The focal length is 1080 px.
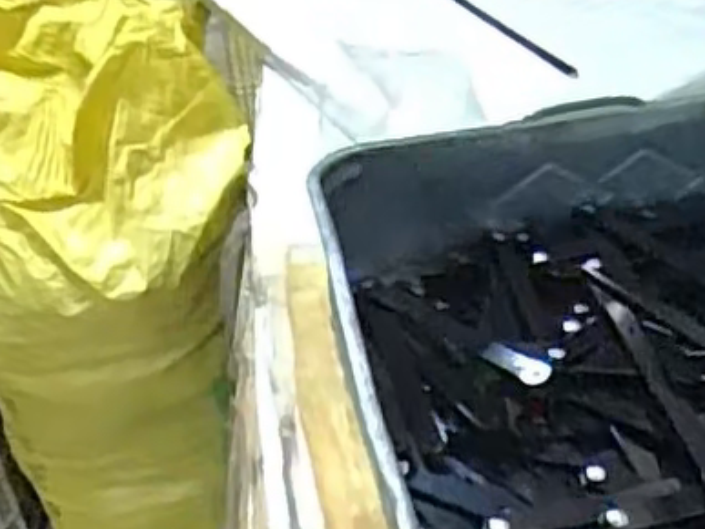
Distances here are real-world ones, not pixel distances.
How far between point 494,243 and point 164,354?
58.0 cm

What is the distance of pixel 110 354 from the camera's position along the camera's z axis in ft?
4.045

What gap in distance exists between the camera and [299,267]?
81.1 cm

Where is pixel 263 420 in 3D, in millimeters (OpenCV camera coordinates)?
(-59, 104, 731)

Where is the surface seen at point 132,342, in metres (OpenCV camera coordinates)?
(-0.246, 0.086, 1.222)

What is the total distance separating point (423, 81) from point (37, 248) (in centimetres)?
52.6

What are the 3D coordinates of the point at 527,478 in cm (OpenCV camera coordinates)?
(9.5, 11.6, 59.0)

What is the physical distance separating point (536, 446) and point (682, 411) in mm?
85

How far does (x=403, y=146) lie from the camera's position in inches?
28.08

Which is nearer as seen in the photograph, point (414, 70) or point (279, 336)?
point (279, 336)

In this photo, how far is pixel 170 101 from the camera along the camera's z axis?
1204mm

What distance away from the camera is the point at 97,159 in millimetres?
1294

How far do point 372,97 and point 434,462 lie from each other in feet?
2.713

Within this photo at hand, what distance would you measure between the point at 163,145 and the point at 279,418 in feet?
1.863

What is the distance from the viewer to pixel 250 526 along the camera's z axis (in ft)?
2.295

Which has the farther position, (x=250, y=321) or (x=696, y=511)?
(x=250, y=321)

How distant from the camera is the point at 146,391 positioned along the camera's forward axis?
127.3 centimetres

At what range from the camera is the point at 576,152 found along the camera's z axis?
2.401 ft

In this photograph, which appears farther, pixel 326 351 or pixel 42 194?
pixel 42 194

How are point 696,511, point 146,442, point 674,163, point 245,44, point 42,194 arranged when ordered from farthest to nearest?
point 245,44 > point 146,442 > point 42,194 > point 674,163 > point 696,511

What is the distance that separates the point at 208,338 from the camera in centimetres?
124.9

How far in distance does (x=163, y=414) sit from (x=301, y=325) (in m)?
0.565

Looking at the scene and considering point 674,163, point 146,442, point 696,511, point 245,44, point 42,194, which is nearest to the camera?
point 696,511
